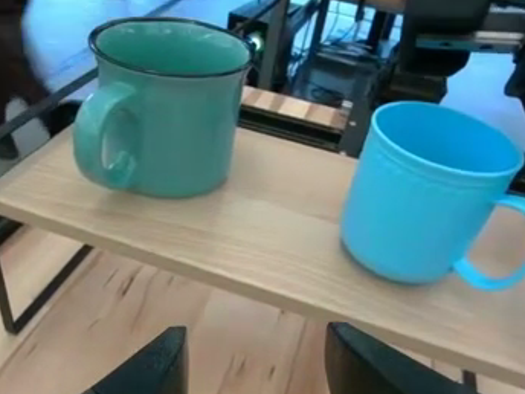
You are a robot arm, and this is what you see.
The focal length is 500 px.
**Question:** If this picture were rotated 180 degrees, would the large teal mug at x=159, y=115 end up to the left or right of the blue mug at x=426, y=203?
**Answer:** Right

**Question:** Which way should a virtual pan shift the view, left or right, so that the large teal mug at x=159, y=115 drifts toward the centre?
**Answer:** Left

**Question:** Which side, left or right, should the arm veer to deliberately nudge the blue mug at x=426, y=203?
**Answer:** Right

